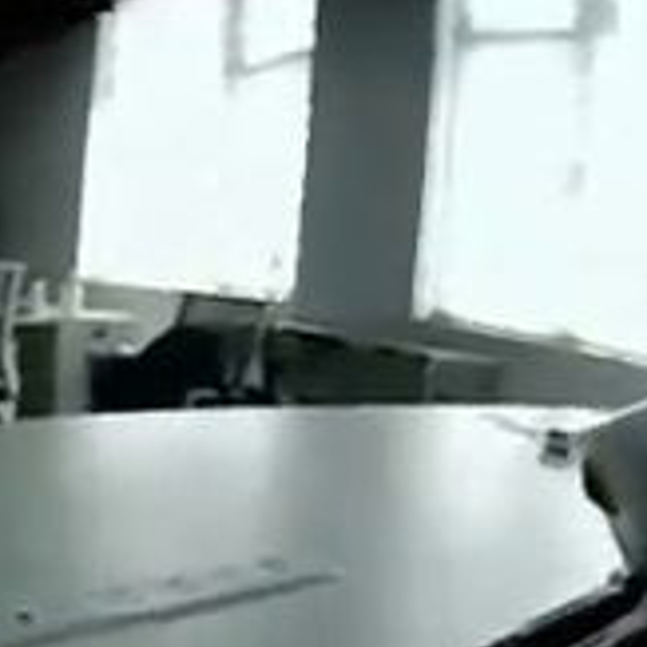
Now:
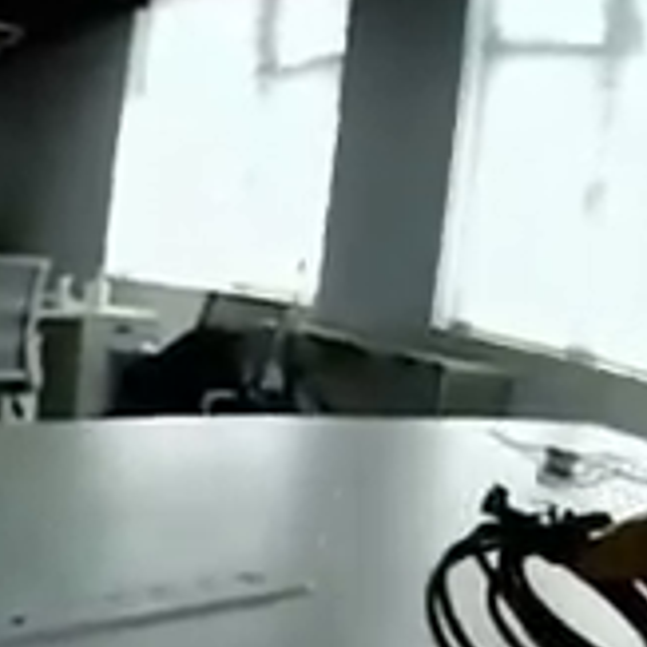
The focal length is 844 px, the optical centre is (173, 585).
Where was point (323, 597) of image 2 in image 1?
[348, 582]
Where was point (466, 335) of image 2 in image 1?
[448, 324]
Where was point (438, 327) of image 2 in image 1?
[419, 317]
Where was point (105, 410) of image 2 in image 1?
[90, 409]
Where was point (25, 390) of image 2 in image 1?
[3, 398]
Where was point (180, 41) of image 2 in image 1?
[146, 43]
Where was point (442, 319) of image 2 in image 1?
[423, 309]
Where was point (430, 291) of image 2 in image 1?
[410, 282]
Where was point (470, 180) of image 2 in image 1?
[445, 169]
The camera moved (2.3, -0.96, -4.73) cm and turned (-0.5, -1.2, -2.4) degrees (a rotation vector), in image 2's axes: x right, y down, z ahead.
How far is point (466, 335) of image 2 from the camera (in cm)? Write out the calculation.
In image 1: (448, 324)
Lens distortion: too large to triangulate
Estimated depth ≈ 269.1 cm
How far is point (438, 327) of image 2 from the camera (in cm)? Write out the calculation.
In image 1: (419, 317)
Lens distortion: too large to triangulate
Estimated depth ≈ 279.4 cm
